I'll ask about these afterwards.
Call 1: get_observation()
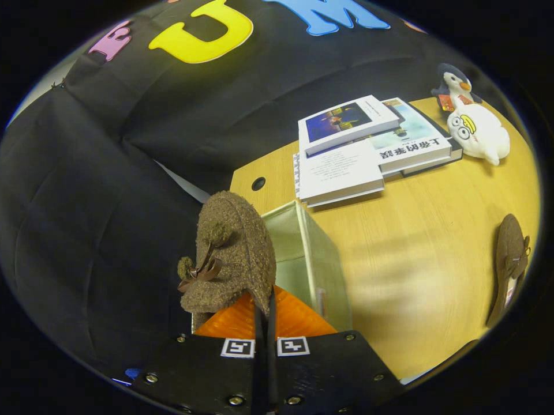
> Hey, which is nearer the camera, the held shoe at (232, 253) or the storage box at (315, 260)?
the held shoe
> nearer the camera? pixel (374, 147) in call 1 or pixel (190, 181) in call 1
pixel (374, 147) in call 1
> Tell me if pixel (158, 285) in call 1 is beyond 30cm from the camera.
yes
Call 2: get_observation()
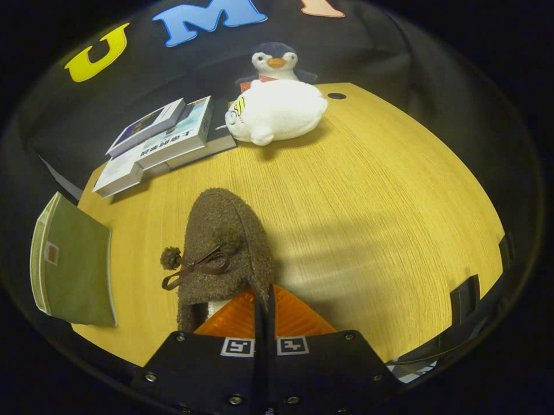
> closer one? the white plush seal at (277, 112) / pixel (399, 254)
pixel (399, 254)
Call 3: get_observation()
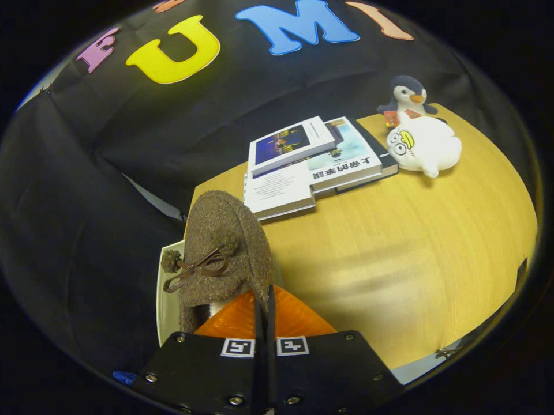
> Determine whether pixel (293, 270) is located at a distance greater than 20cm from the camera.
yes
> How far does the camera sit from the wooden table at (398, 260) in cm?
about 29cm
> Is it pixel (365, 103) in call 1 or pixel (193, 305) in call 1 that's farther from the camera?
pixel (365, 103) in call 1
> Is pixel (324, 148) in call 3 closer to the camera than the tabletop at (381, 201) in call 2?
no
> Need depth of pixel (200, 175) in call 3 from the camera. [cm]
about 82cm
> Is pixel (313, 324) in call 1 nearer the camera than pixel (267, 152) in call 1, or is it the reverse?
pixel (313, 324) in call 1
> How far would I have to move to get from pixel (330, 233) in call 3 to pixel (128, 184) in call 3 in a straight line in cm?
about 96cm
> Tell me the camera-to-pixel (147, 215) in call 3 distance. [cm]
about 81cm
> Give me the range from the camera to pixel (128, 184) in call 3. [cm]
about 74cm
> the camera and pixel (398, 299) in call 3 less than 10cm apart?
no
